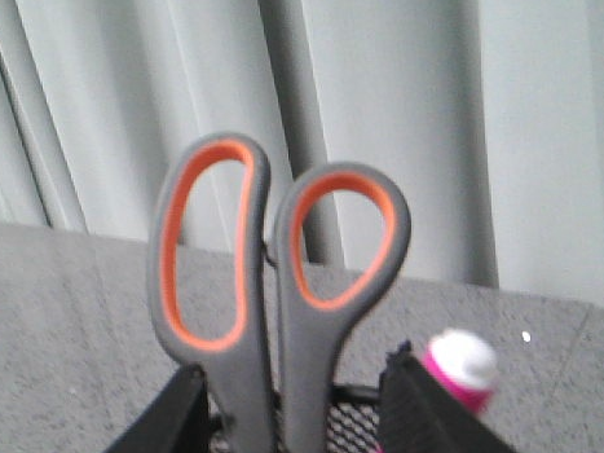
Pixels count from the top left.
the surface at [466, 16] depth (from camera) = 406mm
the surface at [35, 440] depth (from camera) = 333mm
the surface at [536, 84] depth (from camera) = 364mm
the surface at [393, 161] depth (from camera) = 439mm
